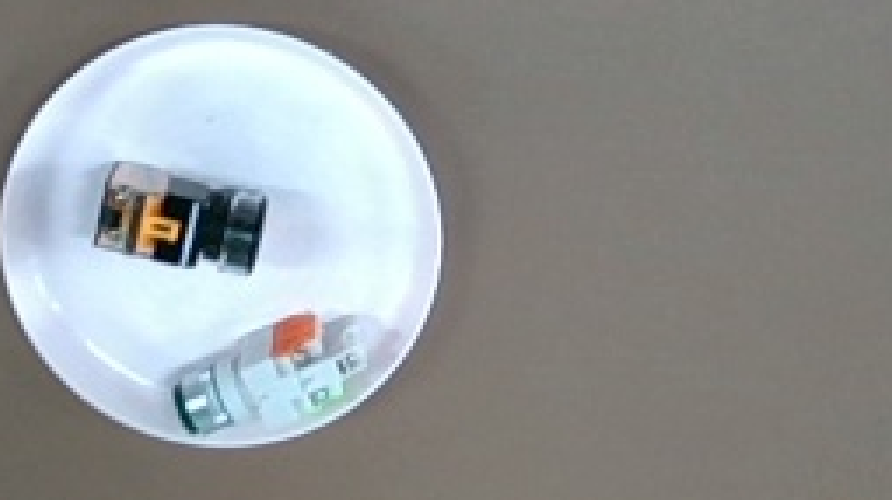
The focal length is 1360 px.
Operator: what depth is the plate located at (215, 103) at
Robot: It's 56.8 cm away.
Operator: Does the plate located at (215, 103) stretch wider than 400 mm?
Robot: Nope
